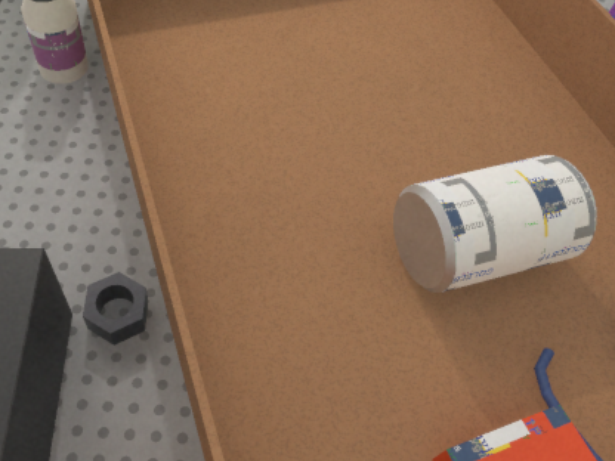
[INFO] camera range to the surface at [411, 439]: 378 mm
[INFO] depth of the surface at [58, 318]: 351 mm
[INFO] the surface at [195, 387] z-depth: 301 mm
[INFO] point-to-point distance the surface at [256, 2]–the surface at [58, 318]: 381 mm
